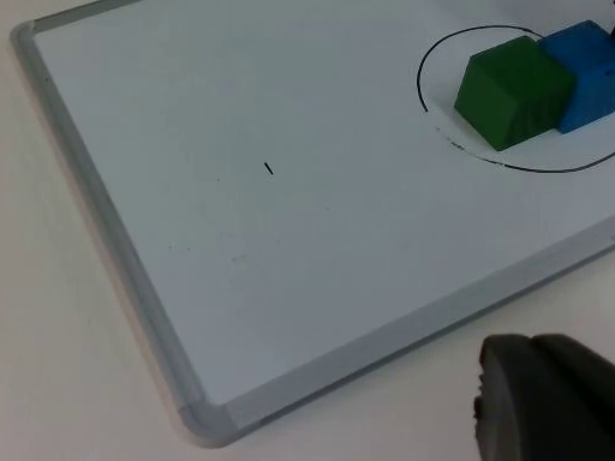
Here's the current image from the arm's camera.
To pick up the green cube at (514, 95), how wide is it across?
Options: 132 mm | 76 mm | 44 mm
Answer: 76 mm
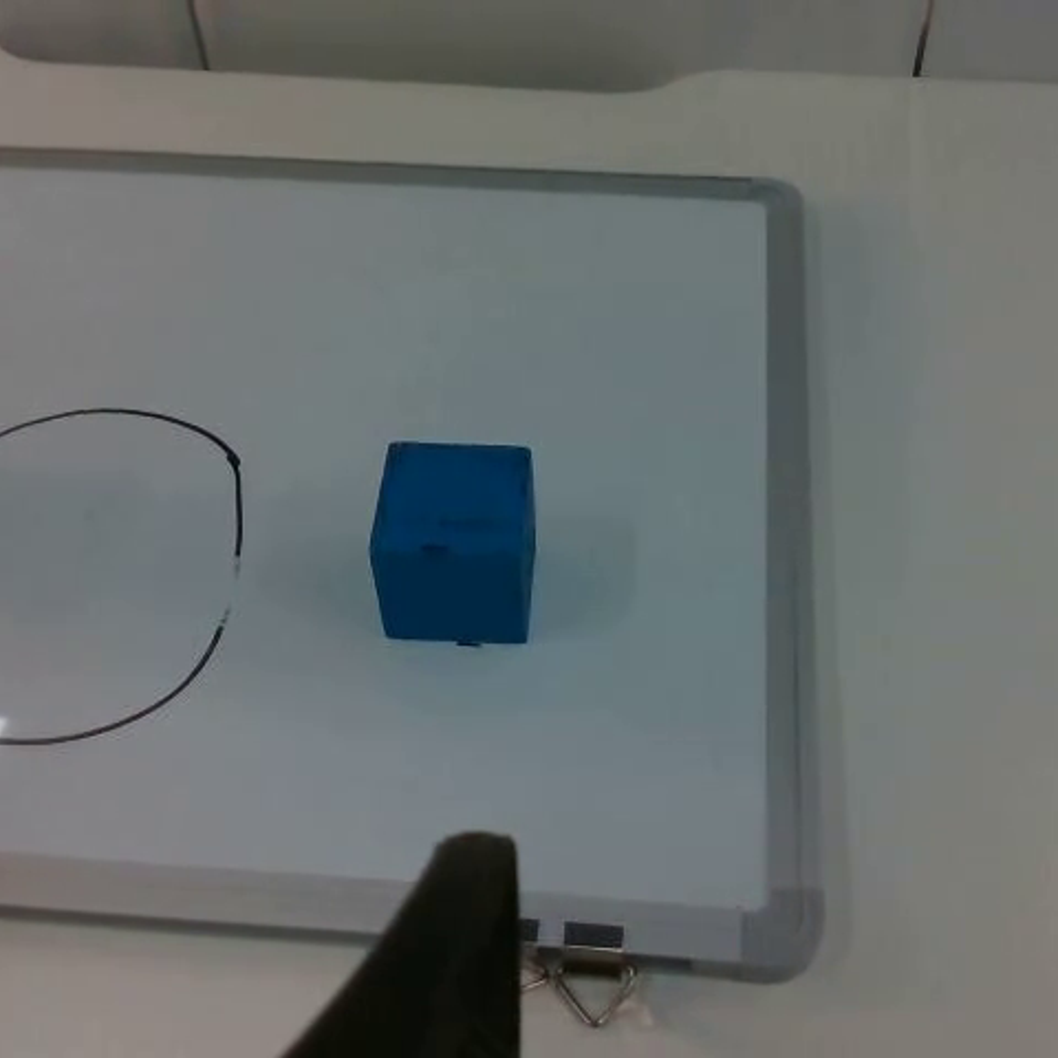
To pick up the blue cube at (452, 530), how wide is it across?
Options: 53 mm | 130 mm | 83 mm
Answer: 53 mm
